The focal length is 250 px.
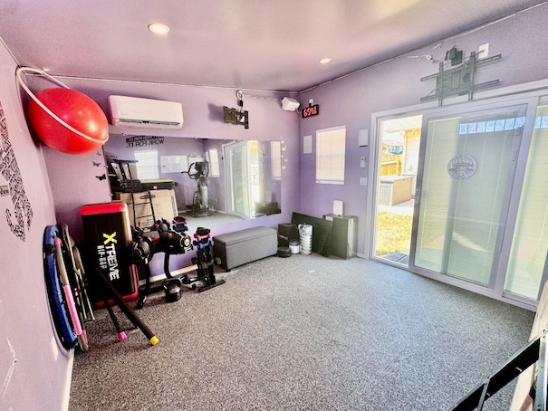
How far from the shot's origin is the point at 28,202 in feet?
5.25

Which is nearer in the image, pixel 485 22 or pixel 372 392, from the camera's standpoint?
pixel 372 392

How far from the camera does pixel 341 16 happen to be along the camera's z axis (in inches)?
74.7

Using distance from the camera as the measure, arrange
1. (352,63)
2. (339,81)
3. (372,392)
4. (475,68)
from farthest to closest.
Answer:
(339,81) → (352,63) → (475,68) → (372,392)

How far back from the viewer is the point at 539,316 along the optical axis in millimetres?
1306

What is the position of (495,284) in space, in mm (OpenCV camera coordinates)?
(2218, 798, 2497)

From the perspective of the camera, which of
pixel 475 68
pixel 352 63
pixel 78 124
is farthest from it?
pixel 352 63

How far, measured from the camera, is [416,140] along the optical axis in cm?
723

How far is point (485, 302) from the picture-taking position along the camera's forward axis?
2.44 m

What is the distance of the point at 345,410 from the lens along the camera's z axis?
142cm

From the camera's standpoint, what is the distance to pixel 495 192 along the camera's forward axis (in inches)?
95.1

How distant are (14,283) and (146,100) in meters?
2.19

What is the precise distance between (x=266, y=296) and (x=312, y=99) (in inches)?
118

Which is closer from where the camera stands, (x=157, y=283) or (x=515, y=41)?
(x=515, y=41)

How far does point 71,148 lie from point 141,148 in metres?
0.93

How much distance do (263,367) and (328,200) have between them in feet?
8.90

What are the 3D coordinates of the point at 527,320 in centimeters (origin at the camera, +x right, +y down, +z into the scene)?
(222, 100, 217)

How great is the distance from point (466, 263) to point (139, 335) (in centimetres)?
332

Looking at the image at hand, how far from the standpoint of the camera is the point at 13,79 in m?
1.89

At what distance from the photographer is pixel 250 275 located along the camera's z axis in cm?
319

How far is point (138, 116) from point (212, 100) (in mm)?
1020

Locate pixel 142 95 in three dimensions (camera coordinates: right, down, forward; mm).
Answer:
(-1508, -1260, 2869)
